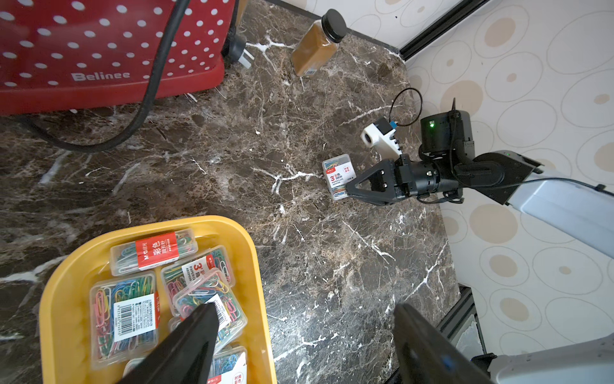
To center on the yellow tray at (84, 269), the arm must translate left.
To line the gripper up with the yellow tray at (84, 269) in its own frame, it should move 0.184 m to the left and 0.047 m down.
